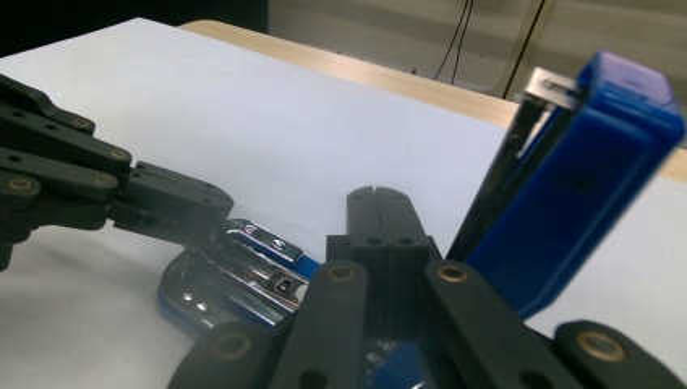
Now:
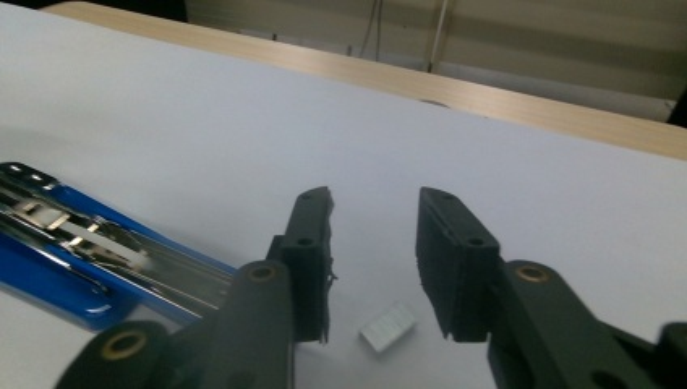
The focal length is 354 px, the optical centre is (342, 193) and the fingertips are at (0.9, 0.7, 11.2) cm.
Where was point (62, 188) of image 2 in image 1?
[303, 258]
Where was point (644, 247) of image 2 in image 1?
out of view
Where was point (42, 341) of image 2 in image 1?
out of view
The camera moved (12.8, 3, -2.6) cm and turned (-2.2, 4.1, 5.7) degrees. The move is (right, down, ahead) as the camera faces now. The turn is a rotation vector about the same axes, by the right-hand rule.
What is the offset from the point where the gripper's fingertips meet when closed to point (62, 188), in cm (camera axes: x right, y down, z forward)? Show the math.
Same point in image 1: (303, 258)
Lens distortion: small
Corrected for the turn = (303, 258) rotated by (2.2, -4.1, -5.7) degrees = (284, 249)
Disparity in x = 284 - 62 = 222 px
Pixels from centre = 284 - 342 = -58 px
Depth = (focal length × move right - pixels from centre × move ahead) / disparity = (354 × 12.8 - (-58) × (-2.6)) / 222 = (4531.2 - 150.8) / 222 = 4380.4 / 222 = 19.7 cm
Right of the camera ≈ -15.8 cm
Down from the camera ≈ -0.3 cm
Offset = (right, down, depth) - fingertips = (-15.8, -0.3, 19.7) - (0.9, 0.7, 11.2) = (-16.7, -1.0, 8.5) cm
Is that point where the fingertips would close? no
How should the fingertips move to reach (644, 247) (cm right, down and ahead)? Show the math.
Same point in image 1: out of view, so can't triangulate
Depth by eye ≈ 19.9 cm
Right of the camera = (x - centre x) × depth / focal length = (644 - 342) × 19.9 / 354 = 17.0 cm
Down from the camera = (y - centre y) × depth / focal length = (247 - 193) × 19.9 / 354 = 3.0 cm
Offset = (right, down, depth) - fingertips = (17.0, 3.0, 19.9) - (0.9, 0.7, 11.2) = (16.1, 2.3, 8.7) cm
Is that point where the fingertips would close? no
